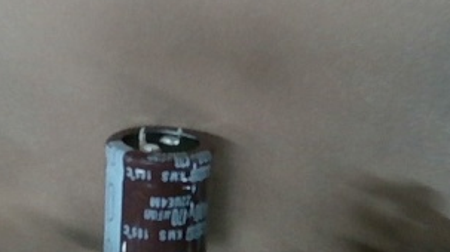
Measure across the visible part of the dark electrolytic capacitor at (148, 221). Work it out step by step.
Real size ≈ 2.7 cm
Edge pixels: (106, 221), (205, 223)
Apparent size = √((205 − 106)² + (223 − 221)²) = 99 px
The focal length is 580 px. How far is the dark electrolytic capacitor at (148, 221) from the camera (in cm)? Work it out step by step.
Distance from the camera = focal length × real size ÷ apparent size = 580 × 2.7 ÷ 99 = 15.8 cm
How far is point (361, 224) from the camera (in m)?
0.171
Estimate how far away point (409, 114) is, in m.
0.163
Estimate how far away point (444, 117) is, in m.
0.162
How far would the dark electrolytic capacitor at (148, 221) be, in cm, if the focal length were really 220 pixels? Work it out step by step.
Distance from the camera = focal length × real size ÷ apparent size = 220 × 2.7 ÷ 99 = 6.0 cm
